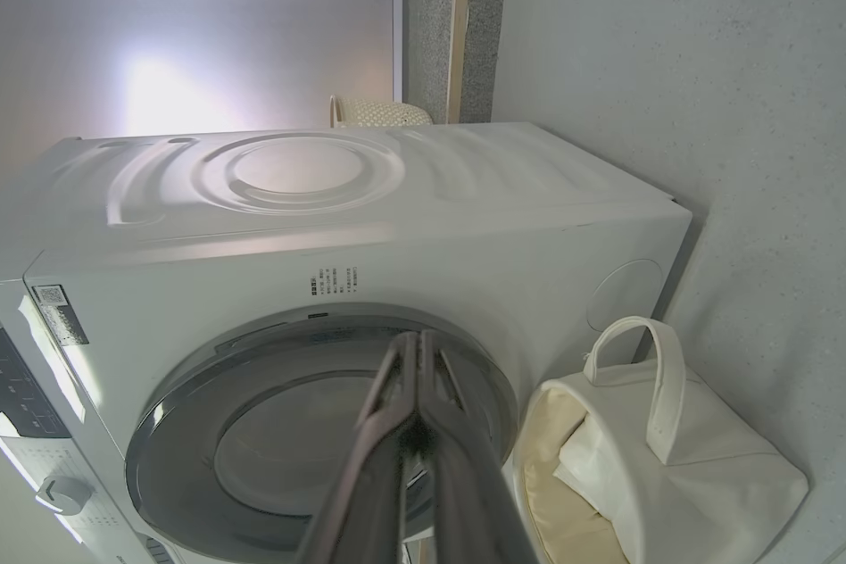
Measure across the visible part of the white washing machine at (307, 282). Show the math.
Actual size ≈ 81.0 cm
Edge pixels: (28, 481), (528, 125)
Size in the image = √((528 − 28)² + (481 − 125)²) = 614 px
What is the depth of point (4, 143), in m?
0.945
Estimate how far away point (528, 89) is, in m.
0.777
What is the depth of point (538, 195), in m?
0.497
